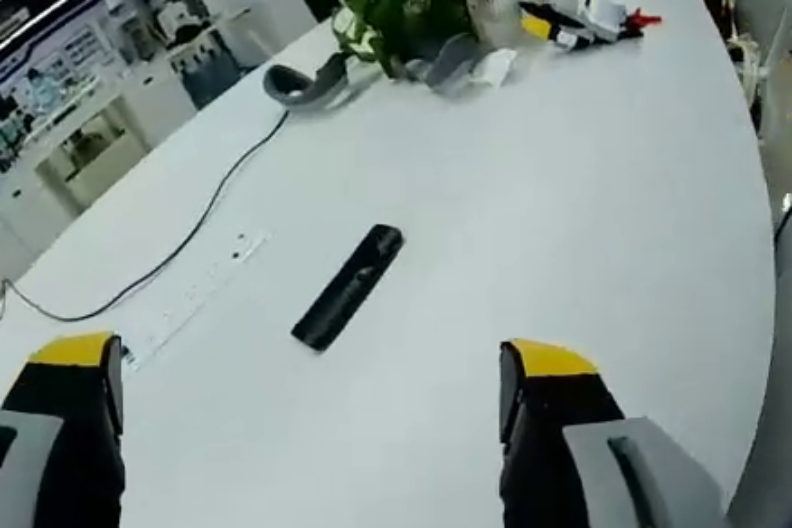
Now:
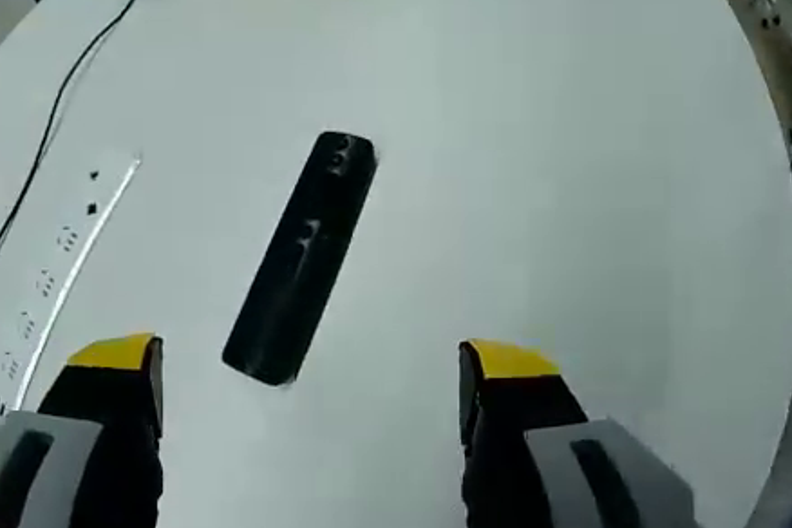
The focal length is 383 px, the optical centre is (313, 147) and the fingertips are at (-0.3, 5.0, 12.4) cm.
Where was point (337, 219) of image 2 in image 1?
[372, 273]
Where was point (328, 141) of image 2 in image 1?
[378, 229]
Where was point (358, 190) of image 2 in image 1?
[387, 260]
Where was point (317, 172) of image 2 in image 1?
[368, 245]
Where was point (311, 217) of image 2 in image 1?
[362, 268]
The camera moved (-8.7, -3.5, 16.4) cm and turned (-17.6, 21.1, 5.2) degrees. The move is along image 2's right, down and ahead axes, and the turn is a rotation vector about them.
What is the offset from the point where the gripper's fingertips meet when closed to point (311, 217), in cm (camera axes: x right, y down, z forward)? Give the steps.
Match in image 1: (362, 268)
Lens distortion: small
Without the rotation = (362, 268) rotated by (17.6, -21.1, -5.2) degrees = (224, 148)
Shift in x = 224 − 311 = -87 px
Pixels from centre = 224 − 313 = -89 px
Depth = (focal length × move right − pixels from centre × move ahead) ÷ shift = (383 × (-8.7) − (-89) × 16.4) ÷ (-87) = (-3332.1 − (-1459.6)) ÷ (-87) = -1872.5 ÷ (-87) = 21.5 cm
Right of the camera = (x − centre x) × depth ÷ focal length = (311 − 313) × 21.5 ÷ 383 = -0.1 cm
Down from the camera = (y − centre y) × depth ÷ focal length = (217 − 147) × 21.5 ÷ 383 = 3.9 cm
Offset = (right, down, depth) − fingertips = (-0.1, 3.9, 21.5) − (-0.3, 5.0, 12.4) = (0.2, -1.1, 9.1) cm
Between the fingers? no
